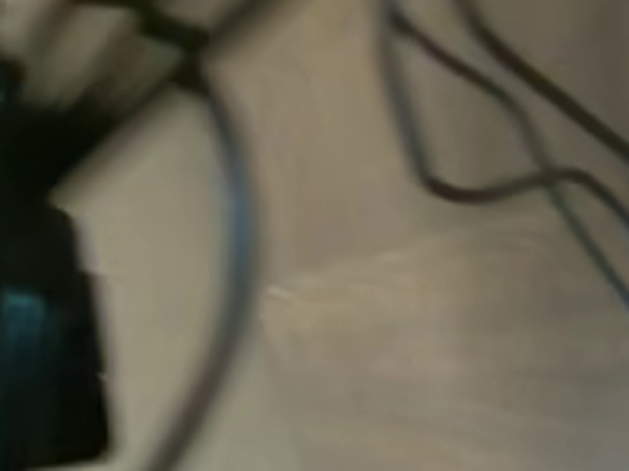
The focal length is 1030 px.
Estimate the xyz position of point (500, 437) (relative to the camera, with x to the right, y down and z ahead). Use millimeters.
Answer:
(91, 103, 554)

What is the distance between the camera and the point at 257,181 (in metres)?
0.79

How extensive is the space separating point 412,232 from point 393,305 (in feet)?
0.23

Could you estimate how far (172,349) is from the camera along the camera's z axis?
0.91 m

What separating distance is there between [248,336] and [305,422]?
9.5 centimetres

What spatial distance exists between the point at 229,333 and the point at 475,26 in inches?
20.82

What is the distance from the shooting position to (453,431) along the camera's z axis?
23.86 inches

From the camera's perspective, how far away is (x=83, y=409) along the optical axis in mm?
230

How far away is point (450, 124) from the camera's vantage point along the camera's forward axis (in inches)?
19.55

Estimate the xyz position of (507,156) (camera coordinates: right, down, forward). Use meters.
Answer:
(0.078, -0.033, 0.459)

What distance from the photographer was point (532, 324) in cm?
48.5

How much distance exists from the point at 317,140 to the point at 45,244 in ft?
1.62

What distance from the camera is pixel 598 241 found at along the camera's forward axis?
1.380 ft

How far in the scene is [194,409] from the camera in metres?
0.91

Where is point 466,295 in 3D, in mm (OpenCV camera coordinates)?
(72, 30, 535)

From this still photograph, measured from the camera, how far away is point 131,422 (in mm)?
890

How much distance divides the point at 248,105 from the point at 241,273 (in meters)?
0.22

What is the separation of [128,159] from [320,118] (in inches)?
13.21
